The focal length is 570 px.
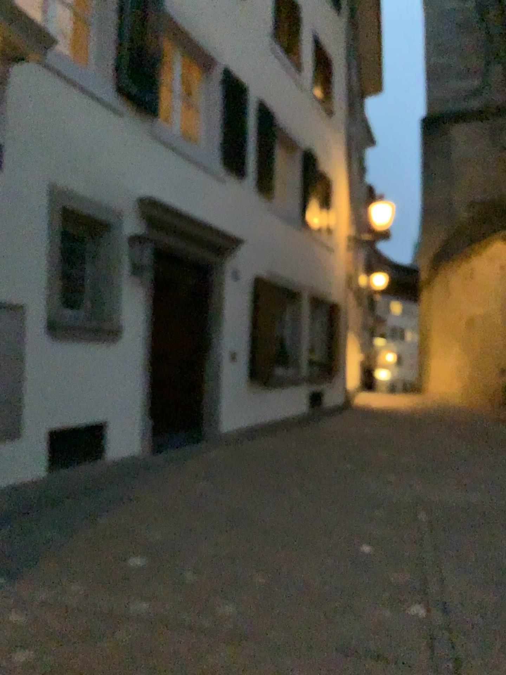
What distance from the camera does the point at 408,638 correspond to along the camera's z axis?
9.08 ft

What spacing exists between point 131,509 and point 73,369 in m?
1.30

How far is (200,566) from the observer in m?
3.47

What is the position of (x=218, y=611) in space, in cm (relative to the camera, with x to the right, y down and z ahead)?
(-17, 143, 293)

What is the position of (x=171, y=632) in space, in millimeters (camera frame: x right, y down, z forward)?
(-378, 1420, 2699)

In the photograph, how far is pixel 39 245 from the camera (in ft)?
14.9

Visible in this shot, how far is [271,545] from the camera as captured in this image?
3898mm

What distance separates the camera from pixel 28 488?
4527 millimetres

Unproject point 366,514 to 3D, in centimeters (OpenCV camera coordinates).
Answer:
(94, 151, 473)

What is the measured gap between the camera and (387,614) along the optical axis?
9.83 feet

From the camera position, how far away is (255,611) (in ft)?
9.67

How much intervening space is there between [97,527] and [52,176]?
2750 mm

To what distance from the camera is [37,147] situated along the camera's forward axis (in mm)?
4500

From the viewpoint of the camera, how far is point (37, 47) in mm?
3096

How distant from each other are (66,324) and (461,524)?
3598 mm
